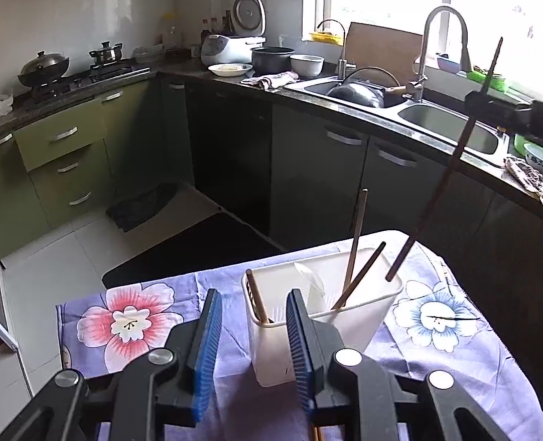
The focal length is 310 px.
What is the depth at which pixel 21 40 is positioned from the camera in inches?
46.71

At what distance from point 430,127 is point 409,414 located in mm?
1249

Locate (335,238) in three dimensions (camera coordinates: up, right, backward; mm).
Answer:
(-68, 250, -1186)

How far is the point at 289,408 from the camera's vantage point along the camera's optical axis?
318 mm

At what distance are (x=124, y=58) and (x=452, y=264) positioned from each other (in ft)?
7.409

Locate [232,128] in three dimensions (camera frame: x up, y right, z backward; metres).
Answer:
(0.411, -0.171, -1.332)

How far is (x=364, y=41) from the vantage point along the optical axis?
123.0 centimetres

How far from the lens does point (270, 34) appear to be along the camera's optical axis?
1.541m

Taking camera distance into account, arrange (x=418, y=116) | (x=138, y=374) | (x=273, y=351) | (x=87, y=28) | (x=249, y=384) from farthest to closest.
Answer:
(x=87, y=28), (x=418, y=116), (x=249, y=384), (x=273, y=351), (x=138, y=374)

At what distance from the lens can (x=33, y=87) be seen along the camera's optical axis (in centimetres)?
127.0

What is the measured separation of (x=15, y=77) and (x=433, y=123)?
2300mm

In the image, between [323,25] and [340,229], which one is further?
[323,25]

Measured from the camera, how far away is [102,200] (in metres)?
1.681

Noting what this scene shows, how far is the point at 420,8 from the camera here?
1.076 m

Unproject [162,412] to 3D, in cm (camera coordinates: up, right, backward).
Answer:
(-4.9, -2.7, -6.4)

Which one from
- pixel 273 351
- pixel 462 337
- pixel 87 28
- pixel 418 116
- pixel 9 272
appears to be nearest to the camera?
pixel 273 351

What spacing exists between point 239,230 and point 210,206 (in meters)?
0.300

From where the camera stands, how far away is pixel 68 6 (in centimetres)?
130.8

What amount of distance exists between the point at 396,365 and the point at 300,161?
0.881 m

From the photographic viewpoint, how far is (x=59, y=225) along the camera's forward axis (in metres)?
1.527

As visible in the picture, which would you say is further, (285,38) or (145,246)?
(145,246)

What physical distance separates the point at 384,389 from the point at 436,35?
1513mm

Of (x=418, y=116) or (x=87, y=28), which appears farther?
(x=87, y=28)
